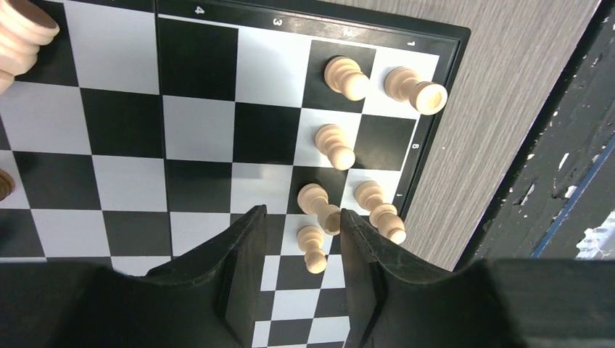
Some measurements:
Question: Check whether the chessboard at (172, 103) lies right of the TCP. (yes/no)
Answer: no

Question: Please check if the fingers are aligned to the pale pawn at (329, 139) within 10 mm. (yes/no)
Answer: no

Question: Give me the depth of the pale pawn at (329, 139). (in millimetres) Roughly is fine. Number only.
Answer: 153

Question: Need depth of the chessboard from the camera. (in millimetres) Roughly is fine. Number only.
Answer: 142

